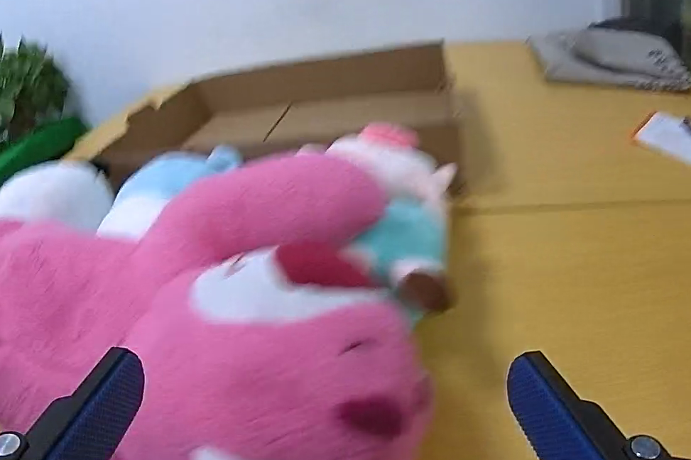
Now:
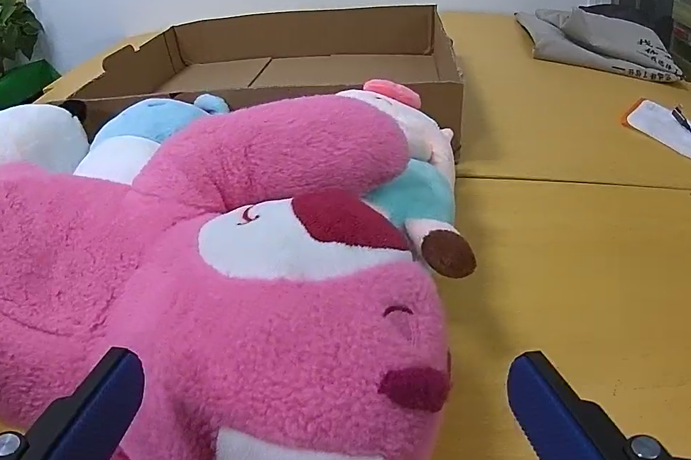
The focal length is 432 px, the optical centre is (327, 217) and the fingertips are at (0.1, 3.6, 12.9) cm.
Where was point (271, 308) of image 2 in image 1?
[246, 346]
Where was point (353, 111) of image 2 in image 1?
[328, 169]
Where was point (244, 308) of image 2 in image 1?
[223, 346]
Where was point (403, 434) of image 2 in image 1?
[363, 454]
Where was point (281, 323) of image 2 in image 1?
[253, 358]
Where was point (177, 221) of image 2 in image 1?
[179, 272]
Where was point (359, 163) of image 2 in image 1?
[333, 216]
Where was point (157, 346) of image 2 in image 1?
[154, 378]
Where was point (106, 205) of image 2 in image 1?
[118, 259]
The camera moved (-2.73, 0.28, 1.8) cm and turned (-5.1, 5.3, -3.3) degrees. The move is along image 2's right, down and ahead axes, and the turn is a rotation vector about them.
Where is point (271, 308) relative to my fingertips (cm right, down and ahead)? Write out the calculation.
Same point in image 1: (246, 346)
Lens distortion: small
Without the rotation = (246, 346) rotated by (5.1, -5.3, 3.3) degrees = (200, 302)
Parallax in x = 200 - 271 = -71 px
Pixels from centre = 200 - 327 = -127 px
Depth = (focal length * move right - pixels from centre * move ahead) / parallax = (432 * (-2.73) - (-127) * 1.8) / (-71) = (-1179.36 - (-228.6)) / (-71) = -950.76 / (-71) = 13.4 cm
Right of the camera = (x - centre x) * depth / focal length = (271 - 327) * 13.4 / 432 = -1.7 cm
Down from the camera = (y - centre y) * depth / focal length = (308 - 217) * 13.4 / 432 = 2.8 cm
Offset = (right, down, depth) - fingertips = (-1.7, 2.8, 13.4) - (0.1, 3.6, 12.9) = (-1.8, -0.8, 0.5) cm
Between the fingers? maybe
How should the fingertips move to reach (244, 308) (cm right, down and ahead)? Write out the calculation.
Same point in image 1: (223, 346)
Lens distortion: small
Without the rotation = (223, 346) rotated by (5.1, -5.3, 3.3) degrees = (176, 301)
Parallax in x = 176 - 244 = -68 px
Pixels from centre = 176 - 327 = -151 px
Depth = (focal length * move right - pixels from centre * move ahead) / parallax = (432 * (-2.73) - (-151) * 1.8) / (-68) = (-1179.36 - (-271.8)) / (-68) = -907.56 / (-68) = 13.3 cm
Right of the camera = (x - centre x) * depth / focal length = (244 - 327) * 13.3 / 432 = -2.6 cm
Down from the camera = (y - centre y) * depth / focal length = (308 - 217) * 13.3 / 432 = 2.8 cm
Offset = (right, down, depth) - fingertips = (-2.6, 2.8, 13.3) - (0.1, 3.6, 12.9) = (-2.7, -0.8, 0.4) cm
Between the fingers? maybe
